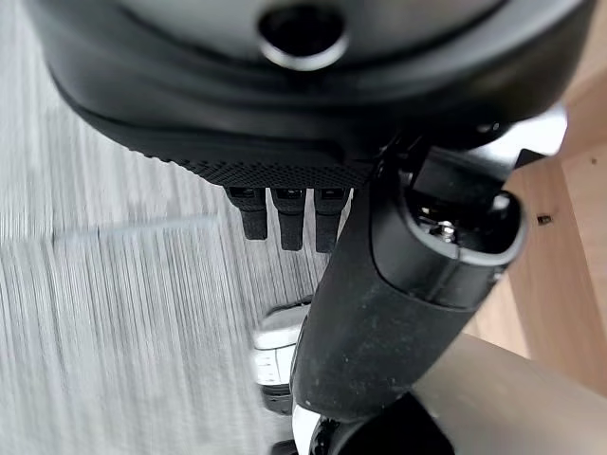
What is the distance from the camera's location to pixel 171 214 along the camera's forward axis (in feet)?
1.953

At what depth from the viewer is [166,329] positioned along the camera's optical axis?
0.568 metres

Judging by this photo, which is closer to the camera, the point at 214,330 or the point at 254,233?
the point at 254,233

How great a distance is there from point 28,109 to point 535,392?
0.848 metres

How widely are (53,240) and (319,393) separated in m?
0.675

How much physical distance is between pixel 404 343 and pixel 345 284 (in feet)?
0.062

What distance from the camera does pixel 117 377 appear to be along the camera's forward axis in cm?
54.0

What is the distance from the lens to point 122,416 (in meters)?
0.534

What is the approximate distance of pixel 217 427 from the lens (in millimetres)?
565

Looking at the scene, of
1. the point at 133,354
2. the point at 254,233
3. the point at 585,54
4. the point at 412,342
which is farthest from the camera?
the point at 133,354

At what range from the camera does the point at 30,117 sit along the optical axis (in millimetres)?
565

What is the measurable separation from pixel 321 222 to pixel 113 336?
578 millimetres

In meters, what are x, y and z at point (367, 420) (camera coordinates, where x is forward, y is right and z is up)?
(0.115, 0.020, -0.071)

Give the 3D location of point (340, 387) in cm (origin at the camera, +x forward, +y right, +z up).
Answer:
(8.5, 0.7, -4.3)

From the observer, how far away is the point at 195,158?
64 mm

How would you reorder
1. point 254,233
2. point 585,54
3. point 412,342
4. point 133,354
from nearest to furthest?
1. point 412,342
2. point 254,233
3. point 585,54
4. point 133,354

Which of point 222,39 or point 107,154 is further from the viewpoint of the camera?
point 107,154

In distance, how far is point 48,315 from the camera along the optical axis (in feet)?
1.739

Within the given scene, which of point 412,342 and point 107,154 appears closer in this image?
point 412,342

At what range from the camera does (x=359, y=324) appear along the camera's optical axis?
0.224 ft

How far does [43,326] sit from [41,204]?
0.226 m

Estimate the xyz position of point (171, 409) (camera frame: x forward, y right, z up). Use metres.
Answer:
(0.552, -0.274, -0.320)
